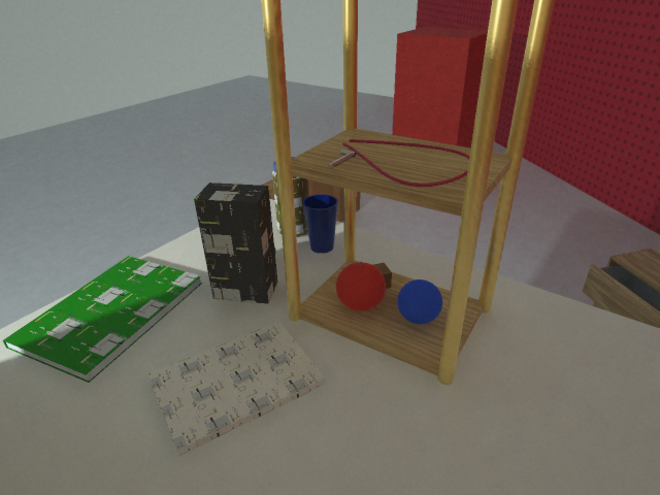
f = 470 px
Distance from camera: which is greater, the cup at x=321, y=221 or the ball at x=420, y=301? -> That would be the cup.
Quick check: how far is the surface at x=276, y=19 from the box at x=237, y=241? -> Somewhere around 329 millimeters.
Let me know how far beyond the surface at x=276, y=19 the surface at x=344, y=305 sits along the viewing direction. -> Roughly 233 millimeters farther from the camera.
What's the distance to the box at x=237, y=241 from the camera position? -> The camera is 719 millimeters from the box at x=237, y=241.
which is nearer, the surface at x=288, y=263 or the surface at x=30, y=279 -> The surface at x=288, y=263 is nearer the lens.
